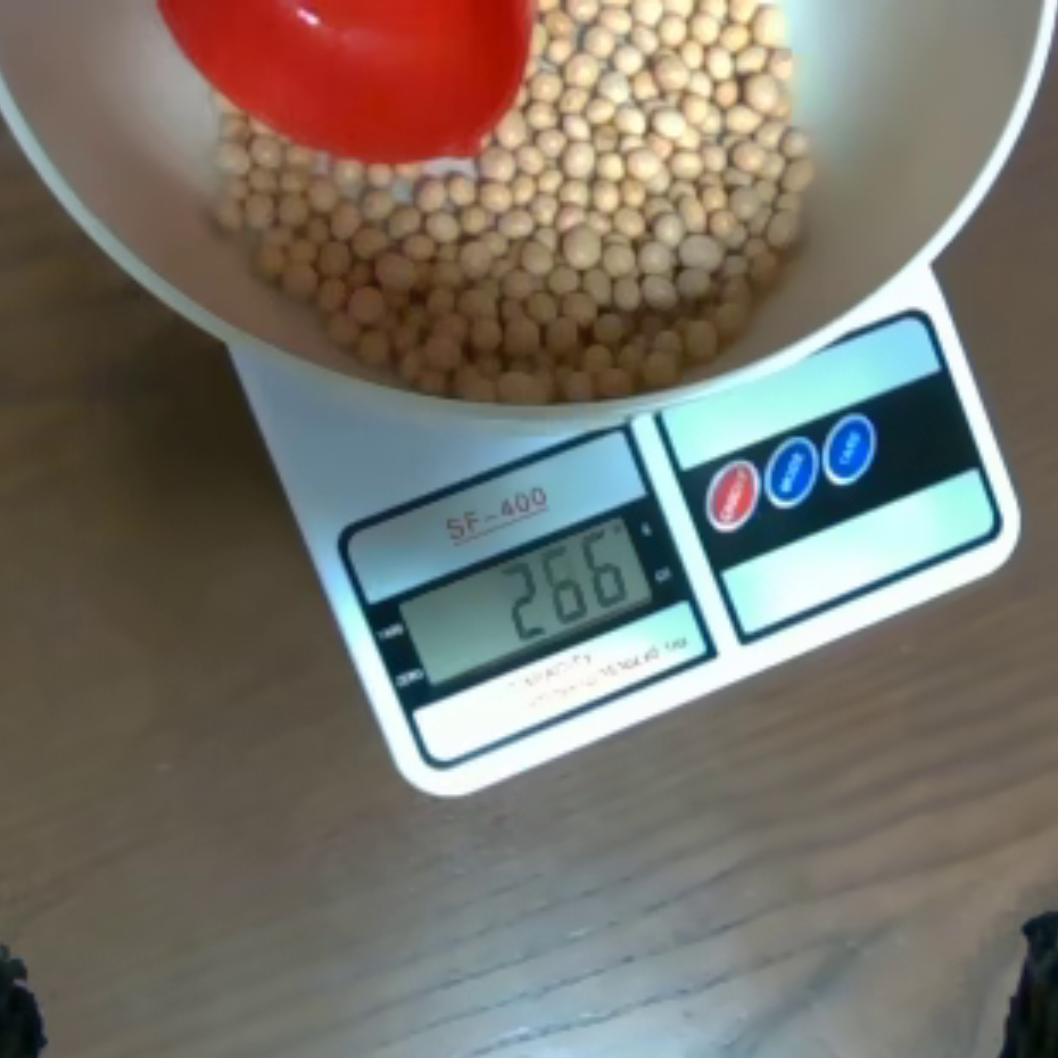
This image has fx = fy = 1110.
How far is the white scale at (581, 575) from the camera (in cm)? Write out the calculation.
True size ≈ 15.2 cm
Opposite edges: (326, 587), (956, 342)
Size in the image = √((956 − 326)² + (587 − 342)²) = 676 px
Depth = focal length × true size / size in the image = 1110 × 15.2 / 676 = 25.0 cm
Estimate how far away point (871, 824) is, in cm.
26.1
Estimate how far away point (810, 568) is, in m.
0.248
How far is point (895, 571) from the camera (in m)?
0.250
